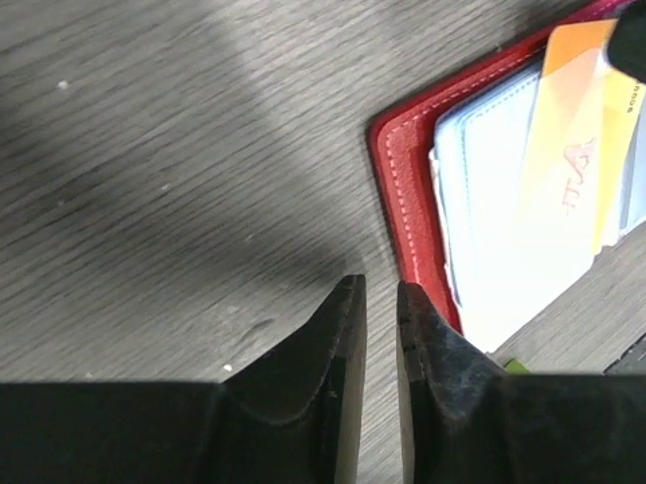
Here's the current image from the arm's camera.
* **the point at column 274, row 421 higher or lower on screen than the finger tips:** lower
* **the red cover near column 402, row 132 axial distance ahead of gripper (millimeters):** 20
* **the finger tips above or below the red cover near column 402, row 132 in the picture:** below
